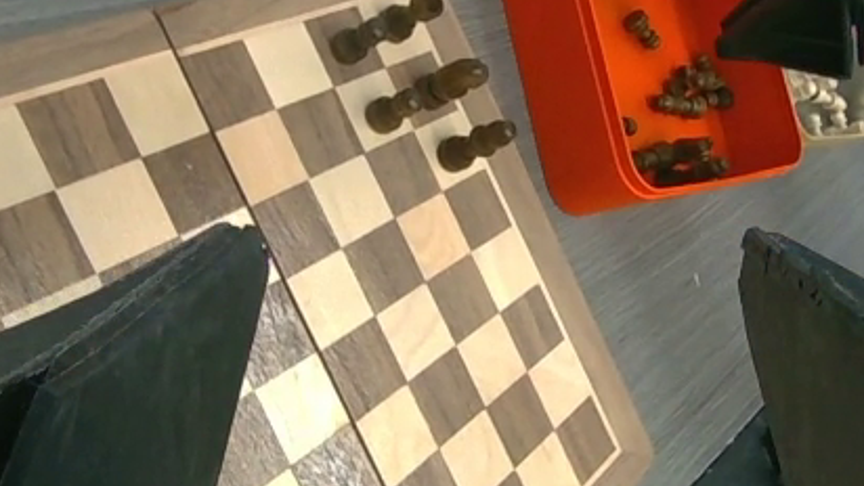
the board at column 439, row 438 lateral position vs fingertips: left 1.1 in
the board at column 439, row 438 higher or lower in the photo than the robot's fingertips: lower
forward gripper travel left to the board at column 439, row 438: 1.6 in
